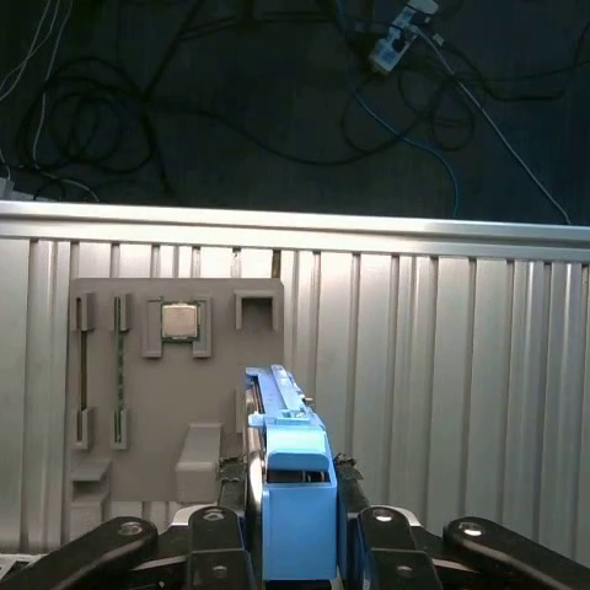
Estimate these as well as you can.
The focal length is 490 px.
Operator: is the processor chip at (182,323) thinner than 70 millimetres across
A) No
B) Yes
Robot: B
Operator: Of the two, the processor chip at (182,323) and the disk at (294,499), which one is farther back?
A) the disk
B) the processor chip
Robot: B
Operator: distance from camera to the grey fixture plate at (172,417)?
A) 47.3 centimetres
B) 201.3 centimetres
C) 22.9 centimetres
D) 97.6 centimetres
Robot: A
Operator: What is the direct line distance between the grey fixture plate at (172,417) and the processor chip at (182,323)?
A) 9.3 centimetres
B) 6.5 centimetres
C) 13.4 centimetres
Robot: A
